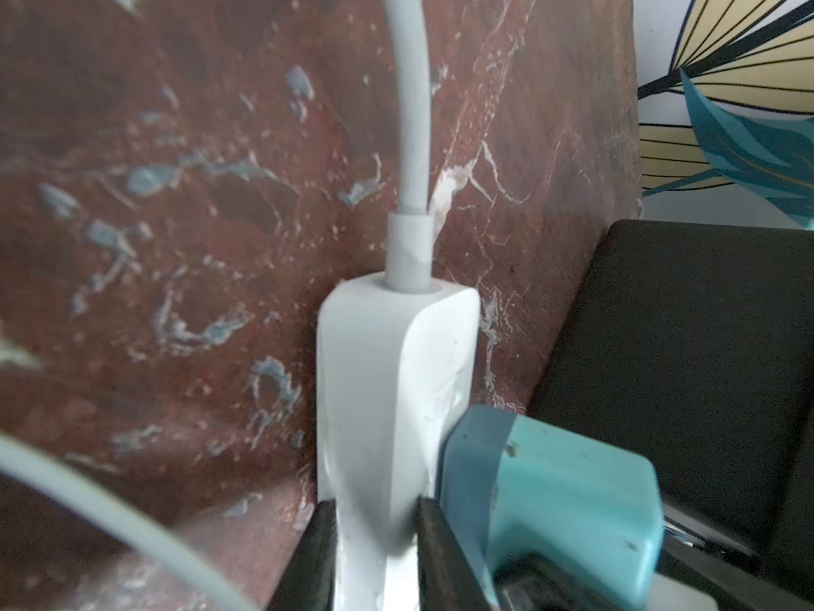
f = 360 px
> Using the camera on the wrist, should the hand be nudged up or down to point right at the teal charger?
up
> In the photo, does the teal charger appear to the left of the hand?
no
